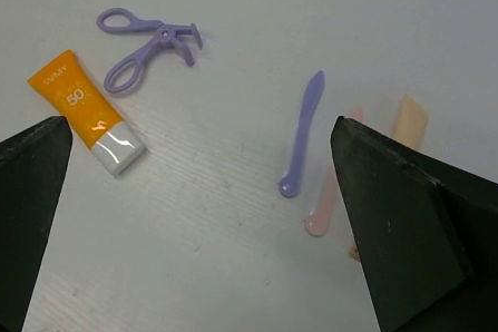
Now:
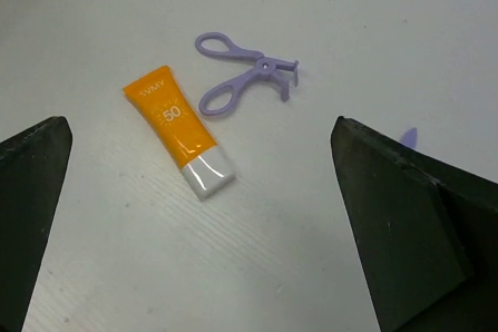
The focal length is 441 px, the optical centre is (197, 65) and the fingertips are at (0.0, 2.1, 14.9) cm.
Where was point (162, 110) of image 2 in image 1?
[65, 95]
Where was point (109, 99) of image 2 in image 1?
[16, 91]
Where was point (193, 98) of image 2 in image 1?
[98, 77]
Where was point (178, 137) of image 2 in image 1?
[83, 118]
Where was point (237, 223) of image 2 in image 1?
[152, 193]
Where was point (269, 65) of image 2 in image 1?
[168, 32]
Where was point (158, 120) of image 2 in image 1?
[63, 106]
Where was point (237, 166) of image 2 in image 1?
[148, 138]
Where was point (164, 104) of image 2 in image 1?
[67, 88]
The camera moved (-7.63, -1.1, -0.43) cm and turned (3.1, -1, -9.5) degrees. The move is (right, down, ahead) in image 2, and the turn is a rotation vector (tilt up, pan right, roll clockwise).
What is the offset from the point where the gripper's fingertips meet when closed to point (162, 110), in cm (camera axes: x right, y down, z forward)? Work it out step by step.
In image 1: (65, 95)
Lens distortion: small
With the camera's turn undone = (65, 95) rotated by (-3.1, 1, 9.5) degrees = (68, 97)
Shift in x = 68 − 162 = -94 px
Pixels from centre = 68 − 197 = -129 px
Depth = (focal length × move right − pixels from centre × move ahead) ÷ shift = (441 × (-7.63) − (-129) × (-0.43)) ÷ (-94) = (-3364.83 − 55.47) ÷ (-94) = -3420.3 ÷ (-94) = 36.4 cm
Right of the camera = (x − centre x) × depth ÷ focal length = (162 − 197) × 36.4 ÷ 441 = -2.9 cm
Down from the camera = (y − centre y) × depth ÷ focal length = (110 − 65) × 36.4 ÷ 441 = 3.7 cm
Offset = (right, down, depth) − fingertips = (-2.9, 3.7, 36.4) − (0.0, 2.1, 14.9) = (-2.9, 1.6, 21.5) cm
Would the fingertips close on that exact spot? no
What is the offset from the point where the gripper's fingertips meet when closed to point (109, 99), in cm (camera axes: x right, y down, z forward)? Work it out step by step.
In image 1: (16, 91)
Lens distortion: small
With the camera's turn undone = (16, 91) rotated by (-3.1, 1, 9.5) degrees = (21, 85)
Shift in x = 21 − 109 = -88 px
Pixels from centre = 21 − 197 = -176 px
Depth = (focal length × move right − pixels from centre × move ahead) ÷ shift = (441 × (-7.63) − (-176) × (-0.43)) ÷ (-88) = (-3364.83 − 75.68) ÷ (-88) = -3440.51 ÷ (-88) = 39.1 cm
Right of the camera = (x − centre x) × depth ÷ focal length = (109 − 197) × 39.1 ÷ 441 = -7.8 cm
Down from the camera = (y − centre y) × depth ÷ focal length = (99 − 65) × 39.1 ÷ 441 = 3.0 cm
Offset = (right, down, depth) − fingertips = (-7.8, 3.0, 39.1) − (0.0, 2.1, 14.9) = (-7.8, 0.9, 24.2) cm
Would the fingertips close on that exact spot? no
